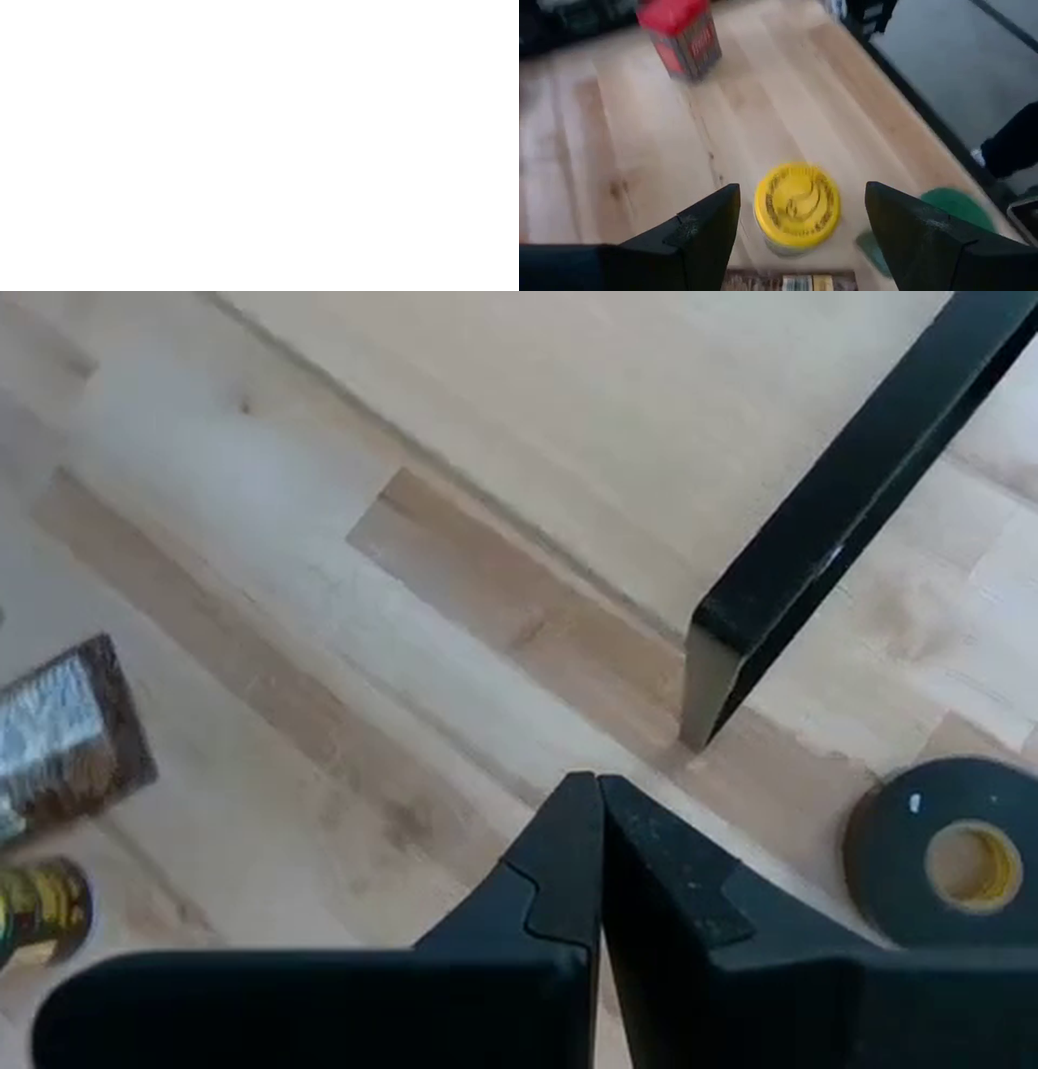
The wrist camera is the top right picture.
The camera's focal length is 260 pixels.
Figure out if the end effector must move up or down in its own image frame to point at the yellow-lidded jar at (x=797, y=203).
a. up
b. down
b

Along the gripper's forward direction, how far do the fingertips have left to the yellow-lidded jar at (x=797, y=203)?
a. 1.8 cm
b. 3.8 cm
c. 0.9 cm
b

